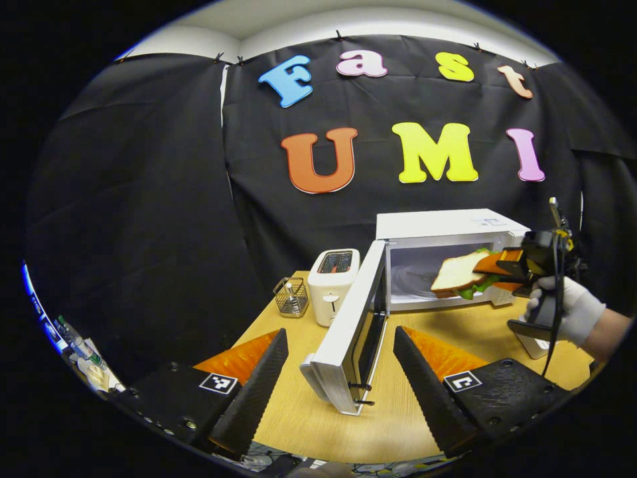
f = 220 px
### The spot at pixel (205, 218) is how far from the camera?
About 28.9 in.

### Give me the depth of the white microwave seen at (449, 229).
Looks like 16.2 in.

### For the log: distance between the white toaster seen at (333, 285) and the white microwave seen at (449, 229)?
That's roughly 11.8 in.

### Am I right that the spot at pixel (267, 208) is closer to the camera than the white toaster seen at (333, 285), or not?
No.

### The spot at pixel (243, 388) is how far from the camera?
2.7 in from the camera.

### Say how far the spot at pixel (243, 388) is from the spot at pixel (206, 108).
Approximately 39.8 in.

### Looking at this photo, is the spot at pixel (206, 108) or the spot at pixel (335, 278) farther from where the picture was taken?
That's the spot at pixel (206, 108).

